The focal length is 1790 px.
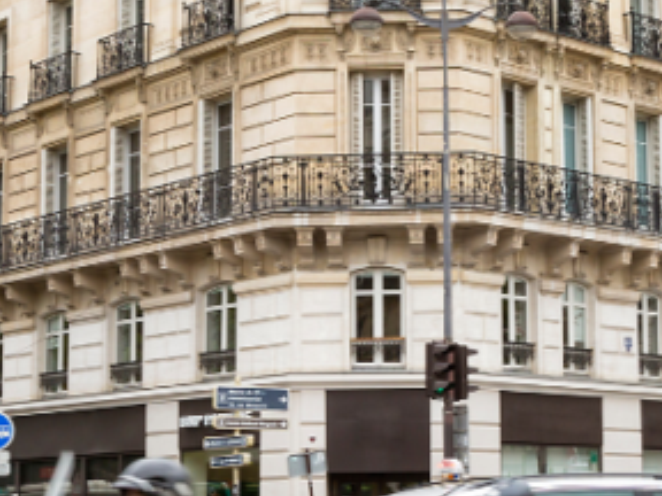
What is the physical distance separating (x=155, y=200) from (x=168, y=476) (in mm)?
24627

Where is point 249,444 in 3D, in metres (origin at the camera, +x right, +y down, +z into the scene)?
(-1.24, 3.02, 27.42)

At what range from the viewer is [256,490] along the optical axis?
29.0 meters

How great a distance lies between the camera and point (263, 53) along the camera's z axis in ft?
95.2

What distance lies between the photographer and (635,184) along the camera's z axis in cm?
3043

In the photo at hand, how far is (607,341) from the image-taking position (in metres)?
30.2

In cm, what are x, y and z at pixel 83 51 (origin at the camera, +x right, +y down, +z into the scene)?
(-455, -362, 3326)

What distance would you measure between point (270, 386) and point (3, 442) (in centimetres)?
481

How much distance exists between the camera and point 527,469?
93.9ft

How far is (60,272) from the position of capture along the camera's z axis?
32.4m

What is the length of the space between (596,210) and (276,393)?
24.7 feet

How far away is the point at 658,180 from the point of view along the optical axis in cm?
3142

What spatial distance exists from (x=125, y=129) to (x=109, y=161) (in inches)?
25.5

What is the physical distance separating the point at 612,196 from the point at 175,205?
292 inches

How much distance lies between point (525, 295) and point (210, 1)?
7212mm

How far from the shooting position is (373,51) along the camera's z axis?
28510 millimetres

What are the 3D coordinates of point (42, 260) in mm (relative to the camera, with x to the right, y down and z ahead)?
(-5308, 238, 33187)

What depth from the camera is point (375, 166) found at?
2830 centimetres
